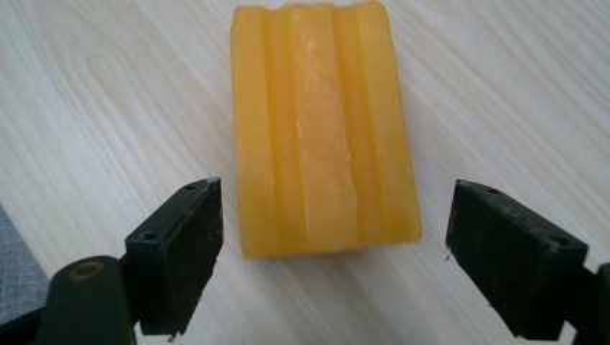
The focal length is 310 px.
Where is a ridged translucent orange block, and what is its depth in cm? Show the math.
Pixel: (327, 193)
Edge pixels: (235, 132), (403, 122)
Size in pixels = sqrt((403 - 235)^2 + (132 - 122)^2) = 168 px
Real size ≈ 6.7 cm
Depth = focal length * real size / size in pixels = 310 * 6.7 / 168 = 12.4 cm
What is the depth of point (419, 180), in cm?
15.7
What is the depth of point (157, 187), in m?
0.151
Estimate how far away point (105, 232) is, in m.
0.146
